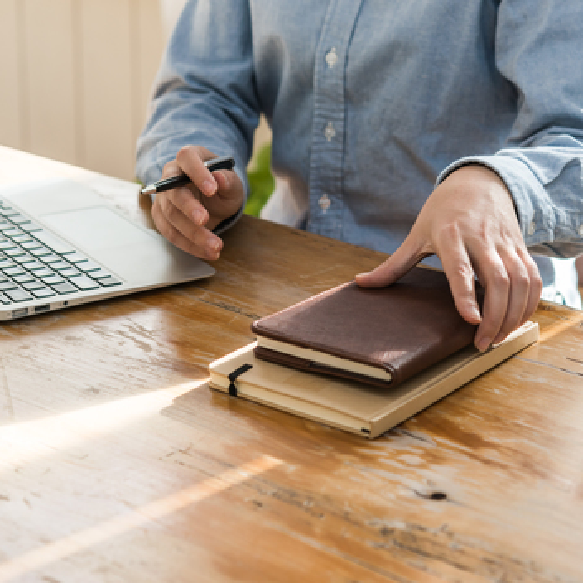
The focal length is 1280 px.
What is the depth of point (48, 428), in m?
0.858
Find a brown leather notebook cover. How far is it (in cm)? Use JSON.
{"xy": [371, 328], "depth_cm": 90.7}
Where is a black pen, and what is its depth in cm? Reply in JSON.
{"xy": [184, 179], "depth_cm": 116.6}
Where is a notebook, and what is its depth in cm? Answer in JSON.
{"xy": [358, 395], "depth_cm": 87.9}
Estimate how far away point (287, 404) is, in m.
0.882
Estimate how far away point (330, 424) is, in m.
0.868
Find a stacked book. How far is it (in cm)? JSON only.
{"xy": [363, 355], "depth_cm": 86.8}
